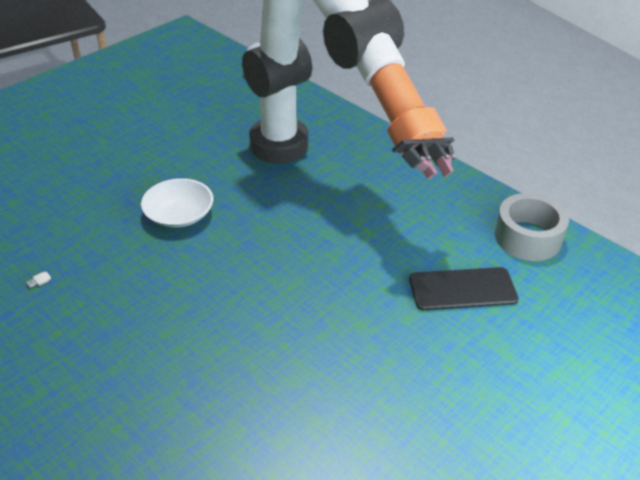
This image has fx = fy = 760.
Q: Now determine: the surface at <516, 181> or the bowl located at <177, 202>, which is farther from the camera?
A: The surface at <516, 181>.
Q: depth check: the surface at <247, 16> vs the surface at <498, 271>, which is farther
A: The surface at <247, 16>.
Q: Say which is nearer to the lens: the surface at <430, 403> or the surface at <542, 226>.
A: The surface at <430, 403>.
